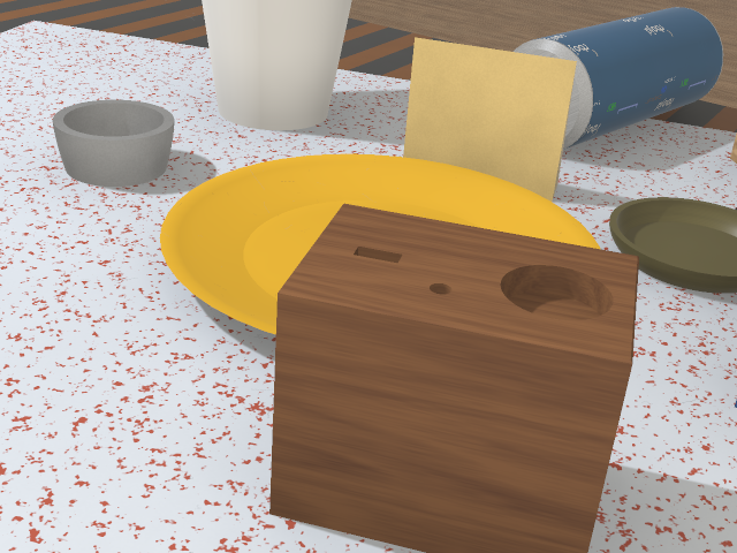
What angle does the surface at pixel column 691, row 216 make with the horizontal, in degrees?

about 57 degrees

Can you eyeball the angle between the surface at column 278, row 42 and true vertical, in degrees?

about 8 degrees

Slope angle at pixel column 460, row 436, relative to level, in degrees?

about 90 degrees

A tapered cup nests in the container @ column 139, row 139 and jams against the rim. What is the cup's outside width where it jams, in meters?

about 0.041 metres

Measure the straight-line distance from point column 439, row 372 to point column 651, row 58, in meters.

about 0.324 metres

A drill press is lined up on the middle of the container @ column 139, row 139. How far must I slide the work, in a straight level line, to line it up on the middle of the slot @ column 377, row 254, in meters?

about 0.216 metres

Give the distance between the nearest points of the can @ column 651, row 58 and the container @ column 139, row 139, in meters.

about 0.159 metres

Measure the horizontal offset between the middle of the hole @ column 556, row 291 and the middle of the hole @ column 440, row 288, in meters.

about 0.026 metres

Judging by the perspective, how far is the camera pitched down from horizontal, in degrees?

about 28 degrees

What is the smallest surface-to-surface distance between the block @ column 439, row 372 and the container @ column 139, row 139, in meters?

about 0.163 metres

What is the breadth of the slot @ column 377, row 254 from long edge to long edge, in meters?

about 0.005 metres

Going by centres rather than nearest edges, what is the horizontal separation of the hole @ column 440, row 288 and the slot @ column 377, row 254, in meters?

about 0.020 metres

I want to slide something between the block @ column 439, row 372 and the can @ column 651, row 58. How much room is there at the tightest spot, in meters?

about 0.220 metres

